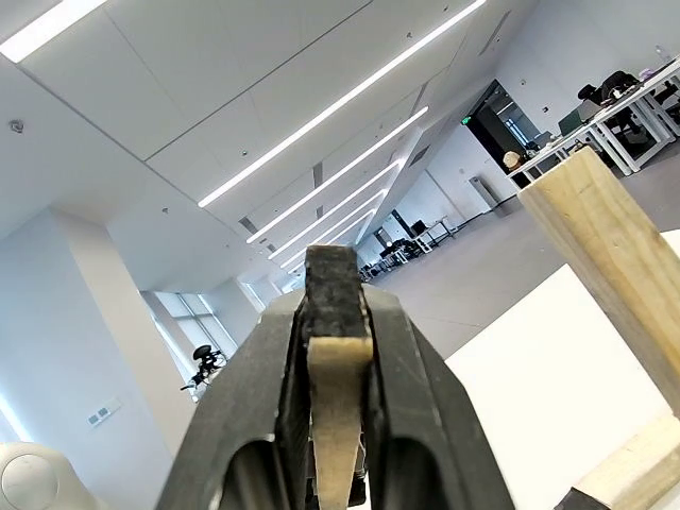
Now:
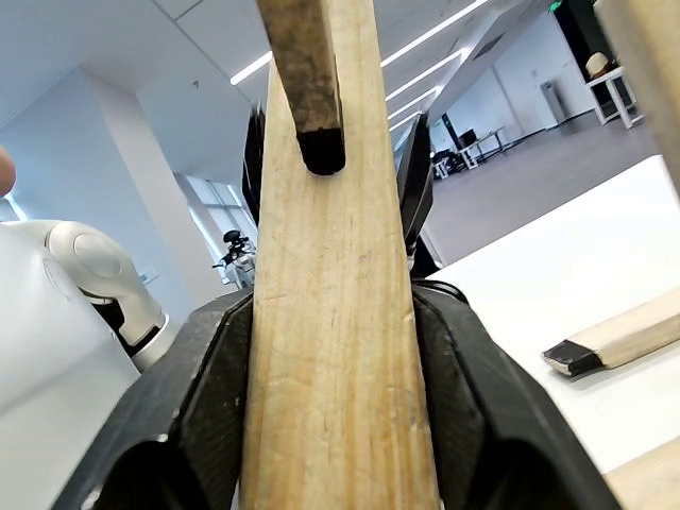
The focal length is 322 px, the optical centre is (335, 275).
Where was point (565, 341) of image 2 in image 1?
[573, 490]
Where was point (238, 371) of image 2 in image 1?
on the gripper
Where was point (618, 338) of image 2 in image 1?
[627, 484]
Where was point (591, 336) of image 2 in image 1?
[598, 482]
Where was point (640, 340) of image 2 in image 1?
[647, 484]
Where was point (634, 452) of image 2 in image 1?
out of view
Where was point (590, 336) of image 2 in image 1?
[596, 482]
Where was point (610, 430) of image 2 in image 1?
out of view
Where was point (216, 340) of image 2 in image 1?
on the gripper
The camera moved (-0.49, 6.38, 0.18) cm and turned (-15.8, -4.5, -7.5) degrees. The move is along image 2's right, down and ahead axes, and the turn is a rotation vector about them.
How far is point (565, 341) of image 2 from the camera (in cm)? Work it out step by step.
Match in image 1: (573, 490)
Lens distortion: small
With the camera's turn undone = (573, 490) rotated by (15.8, 4.5, 7.5) degrees = (554, 414)
Disparity in y = 414 - 341 = 73 px
Pixels from centre = 414 - 275 = 139 px
Depth = (focal length * move down - pixels from centre * move ahead) / disparity = (322 * 6.38 - 139 * 0.18) / 73 = (2054.36 - 25.02) / 73 = 2029.34 / 73 = 27.8 cm
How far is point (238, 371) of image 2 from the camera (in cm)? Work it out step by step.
Match in image 1: it moves with the camera, so can't triangulate
Depth by eye ~ 7.0 cm
